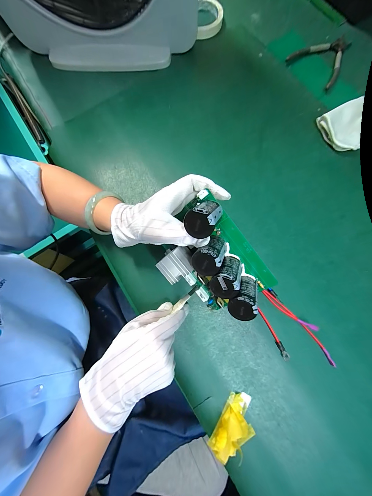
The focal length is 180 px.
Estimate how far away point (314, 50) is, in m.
0.379
